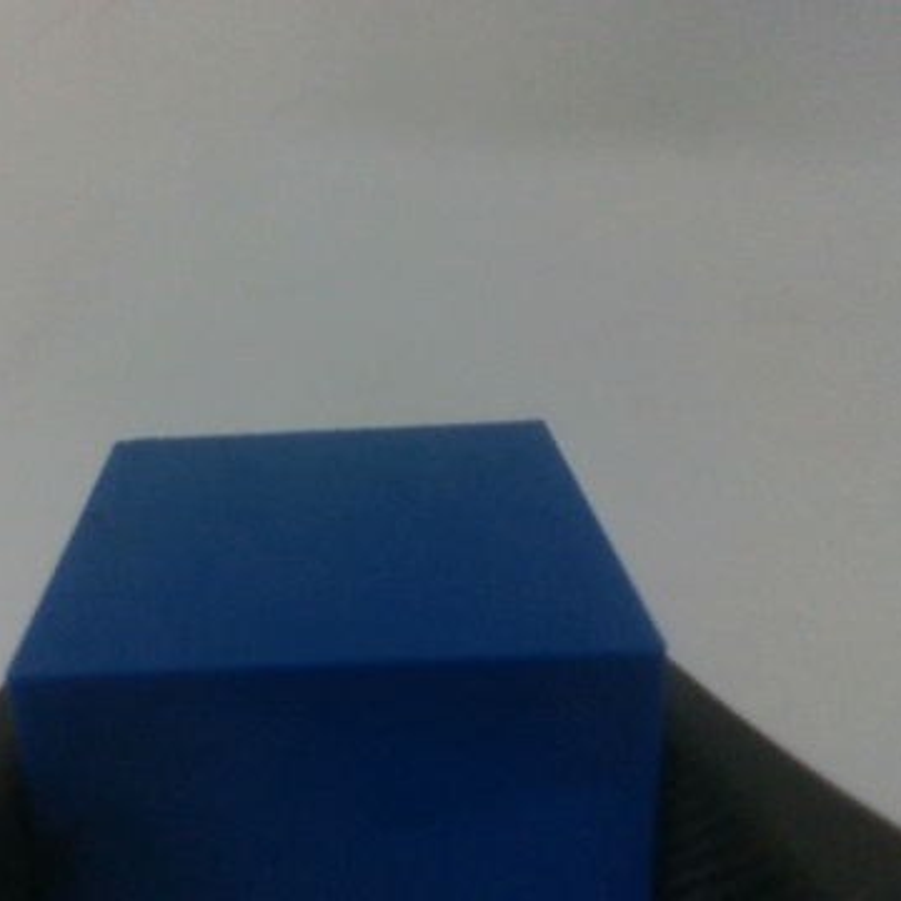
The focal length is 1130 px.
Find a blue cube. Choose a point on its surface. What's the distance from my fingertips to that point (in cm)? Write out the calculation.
Where the fingertips would meet: pixel (351, 747), depth ~ 11.9 cm
Blue cube: pixel (341, 664), depth ~ 10.3 cm
Forward = object depth - fingertip depth = 10.3 - 11.9 = -1.6 cm
Right of the fingertips ~ -0.1 cm
Down from the fingertips ~ -1.2 cm
Total distance = sqrt(forward**2 + right**2 + down**2) = sqrt((-1.6)**2 + (-0.1)**2 + (-1.2)**2) = 2.0 cm
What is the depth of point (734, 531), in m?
0.24
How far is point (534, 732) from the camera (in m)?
0.10
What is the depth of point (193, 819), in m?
0.10
